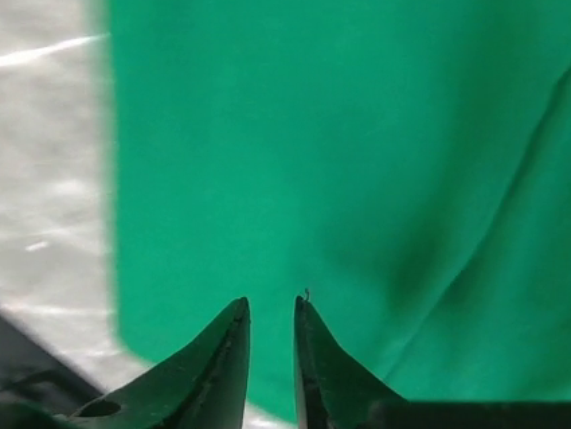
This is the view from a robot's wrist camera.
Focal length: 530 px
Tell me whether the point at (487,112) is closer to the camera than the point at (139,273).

Yes

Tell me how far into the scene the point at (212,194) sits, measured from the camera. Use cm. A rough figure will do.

18cm

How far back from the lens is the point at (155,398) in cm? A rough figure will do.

8cm

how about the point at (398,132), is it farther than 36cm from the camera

No

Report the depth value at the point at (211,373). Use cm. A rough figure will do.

9cm

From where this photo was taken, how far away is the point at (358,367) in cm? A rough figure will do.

9cm

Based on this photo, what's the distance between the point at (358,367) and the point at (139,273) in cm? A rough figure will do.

15cm

